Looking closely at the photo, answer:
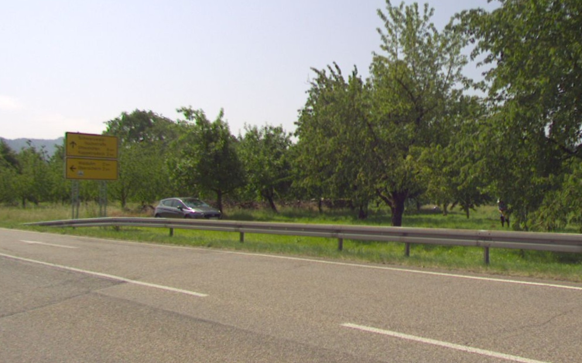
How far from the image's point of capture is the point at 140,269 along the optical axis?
12830 mm

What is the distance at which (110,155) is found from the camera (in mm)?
30016

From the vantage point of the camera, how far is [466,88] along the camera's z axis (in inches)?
702

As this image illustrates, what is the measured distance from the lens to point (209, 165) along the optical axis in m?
33.2

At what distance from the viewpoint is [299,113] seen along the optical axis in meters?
37.1

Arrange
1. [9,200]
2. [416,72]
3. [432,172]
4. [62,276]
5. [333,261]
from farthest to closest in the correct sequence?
[9,200], [416,72], [432,172], [333,261], [62,276]

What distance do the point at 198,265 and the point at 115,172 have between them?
18107 mm

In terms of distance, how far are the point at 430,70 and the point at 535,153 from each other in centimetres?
692

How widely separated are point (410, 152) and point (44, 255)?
37.4ft

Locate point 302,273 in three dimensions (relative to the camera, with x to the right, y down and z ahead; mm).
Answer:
(244, 1697, 11231)

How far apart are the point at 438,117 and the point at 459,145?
5.12ft

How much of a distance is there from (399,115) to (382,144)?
1.21 meters

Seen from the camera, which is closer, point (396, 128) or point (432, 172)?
point (432, 172)

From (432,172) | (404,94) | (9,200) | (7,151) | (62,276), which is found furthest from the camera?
(7,151)

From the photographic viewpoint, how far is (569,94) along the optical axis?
552 inches

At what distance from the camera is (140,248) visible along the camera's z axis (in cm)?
1892

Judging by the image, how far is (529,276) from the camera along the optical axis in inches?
369

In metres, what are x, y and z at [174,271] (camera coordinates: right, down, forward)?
(-2.26, 1.75, 12.24)

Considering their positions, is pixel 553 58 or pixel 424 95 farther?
pixel 424 95

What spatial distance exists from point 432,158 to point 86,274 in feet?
34.5

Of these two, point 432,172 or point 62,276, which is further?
point 432,172

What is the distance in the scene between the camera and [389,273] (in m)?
10.6

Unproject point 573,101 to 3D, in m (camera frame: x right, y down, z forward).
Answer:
(6.88, -1.91, 13.37)
